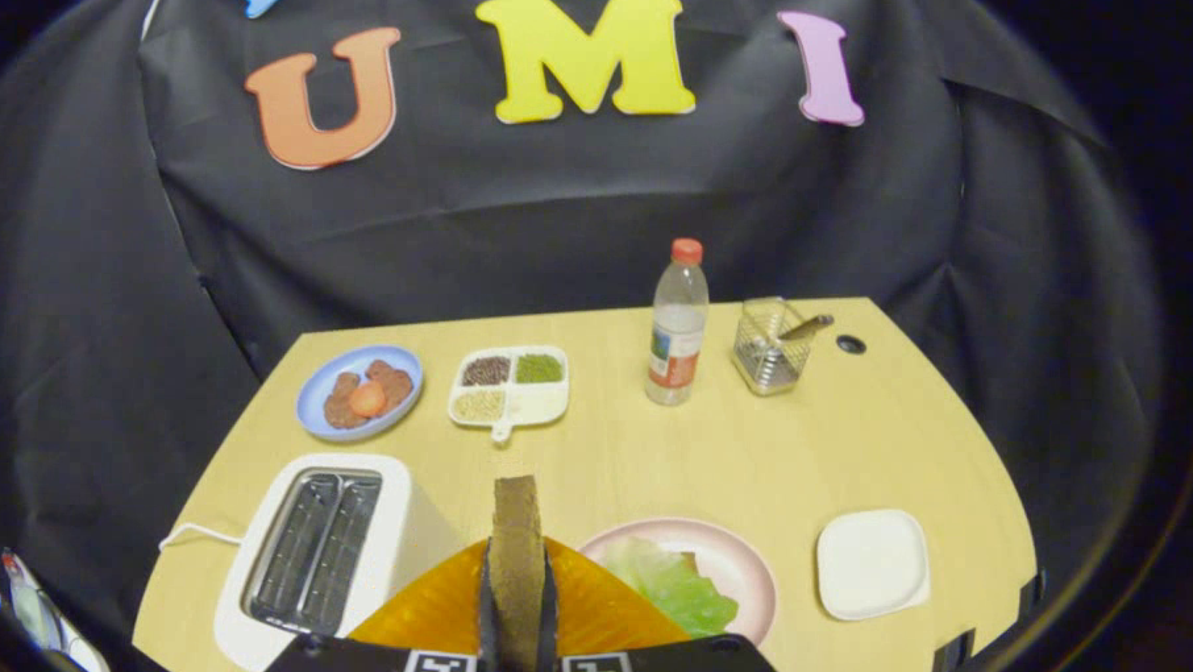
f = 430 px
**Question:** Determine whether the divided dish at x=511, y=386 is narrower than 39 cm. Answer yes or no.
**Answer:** yes

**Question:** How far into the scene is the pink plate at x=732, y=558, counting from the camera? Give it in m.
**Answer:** 0.32 m

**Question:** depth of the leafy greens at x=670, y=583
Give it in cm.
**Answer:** 30 cm

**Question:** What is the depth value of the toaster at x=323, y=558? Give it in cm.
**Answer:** 23 cm

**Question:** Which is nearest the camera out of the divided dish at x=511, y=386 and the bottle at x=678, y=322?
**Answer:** the bottle

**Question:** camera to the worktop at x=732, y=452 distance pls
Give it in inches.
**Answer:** 18 in

